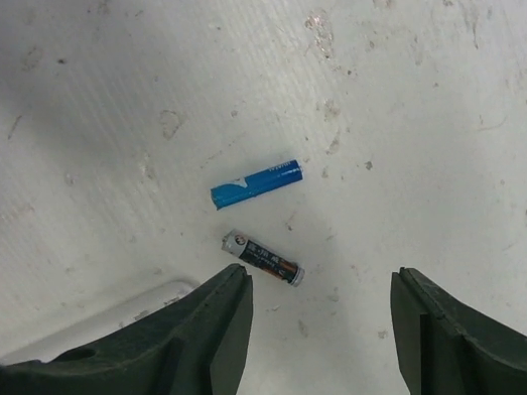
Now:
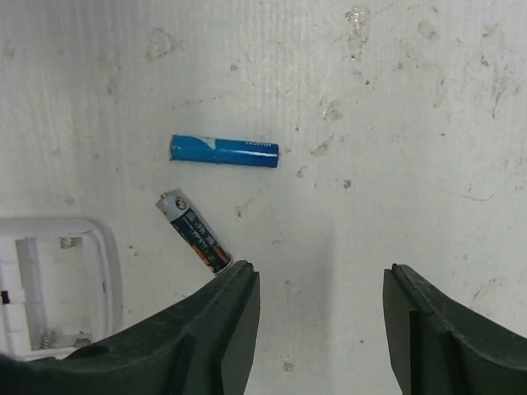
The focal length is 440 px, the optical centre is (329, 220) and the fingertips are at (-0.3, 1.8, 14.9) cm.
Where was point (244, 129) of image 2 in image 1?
[264, 158]
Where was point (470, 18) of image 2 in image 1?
out of view
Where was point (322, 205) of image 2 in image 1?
[354, 191]
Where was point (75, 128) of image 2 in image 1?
[138, 216]
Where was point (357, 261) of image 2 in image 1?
[405, 226]
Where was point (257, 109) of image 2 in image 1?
[267, 138]
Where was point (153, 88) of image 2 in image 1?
[180, 159]
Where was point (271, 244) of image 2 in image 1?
[326, 241]
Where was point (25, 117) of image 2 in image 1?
[101, 223]
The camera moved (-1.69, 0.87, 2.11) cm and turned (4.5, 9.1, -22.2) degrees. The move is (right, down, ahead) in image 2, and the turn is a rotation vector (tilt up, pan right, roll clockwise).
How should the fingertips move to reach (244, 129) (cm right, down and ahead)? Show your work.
In image 1: (264, 158)
Lens distortion: small
With the camera's turn undone = (264, 158) rotated by (-4.5, -9.1, 22.2) degrees = (216, 157)
Parallax in x = 216 - 244 = -28 px
Pixels from centre = 216 - 329 = -113 px
Depth = (focal length × move right - pixels from centre × move ahead) / parallax = (440 × (-1.69) - (-113) × 2.11) / (-28) = (-743.6 - (-238.43)) / (-28) = -505.17 / (-28) = 18.0 cm
Right of the camera = (x - centre x) × depth / focal length = (244 - 329) × 18.0 / 440 = -3.5 cm
Down from the camera = (y - centre y) × depth / focal length = (129 - 220) × 18.0 / 440 = -3.7 cm
From the fingertips = (right, down, depth) - fingertips = (-3.5, -3.7, 18.0) - (-0.3, 1.8, 14.9) = (-3.2, -5.5, 3.1) cm
Between the fingers? no
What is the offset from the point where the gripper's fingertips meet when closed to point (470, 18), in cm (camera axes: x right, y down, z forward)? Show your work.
In image 1: out of view, so can't triangulate
Depth by eye ≈ 19.7 cm
Right of the camera ≈ 6.4 cm
Down from the camera ≈ -9.2 cm
From the fingertips = (right, down, depth) - fingertips = (6.4, -9.2, 19.7) - (-0.3, 1.8, 14.9) = (6.7, -11.0, 4.8) cm
Between the fingers? no
